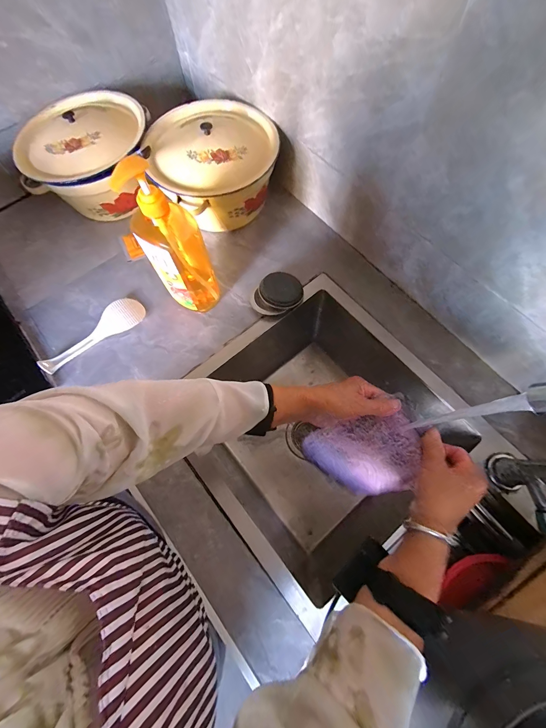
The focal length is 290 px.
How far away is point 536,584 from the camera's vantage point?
1.321 feet

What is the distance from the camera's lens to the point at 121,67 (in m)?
0.60

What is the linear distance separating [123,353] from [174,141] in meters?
0.40

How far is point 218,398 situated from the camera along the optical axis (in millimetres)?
316

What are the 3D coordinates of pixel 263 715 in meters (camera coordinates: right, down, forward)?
(-0.008, 0.301, 0.252)

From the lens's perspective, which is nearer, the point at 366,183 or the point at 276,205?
the point at 366,183

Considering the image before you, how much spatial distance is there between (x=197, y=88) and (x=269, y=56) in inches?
10.74

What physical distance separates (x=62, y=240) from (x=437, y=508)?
2.685ft

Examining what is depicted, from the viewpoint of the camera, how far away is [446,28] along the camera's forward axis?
29.7 cm

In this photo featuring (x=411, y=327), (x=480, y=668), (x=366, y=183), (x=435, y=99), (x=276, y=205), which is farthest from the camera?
(x=276, y=205)

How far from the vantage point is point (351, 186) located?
52.5 cm

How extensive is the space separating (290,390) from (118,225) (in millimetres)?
556

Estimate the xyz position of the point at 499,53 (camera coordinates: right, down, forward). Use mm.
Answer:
(219, -299, 283)

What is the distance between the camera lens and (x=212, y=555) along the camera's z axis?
0.43 metres

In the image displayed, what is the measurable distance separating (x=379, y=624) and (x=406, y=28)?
1.958 ft

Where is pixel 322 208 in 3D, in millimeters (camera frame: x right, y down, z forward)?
(103, -324, 612)

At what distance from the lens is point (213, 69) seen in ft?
1.94

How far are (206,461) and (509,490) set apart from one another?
0.50 meters

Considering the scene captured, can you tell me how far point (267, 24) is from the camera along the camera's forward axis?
0.44 m

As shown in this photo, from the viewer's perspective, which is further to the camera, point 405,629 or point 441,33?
point 441,33

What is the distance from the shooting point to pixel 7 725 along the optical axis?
5.68 inches

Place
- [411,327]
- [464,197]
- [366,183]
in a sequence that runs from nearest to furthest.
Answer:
[464,197], [366,183], [411,327]
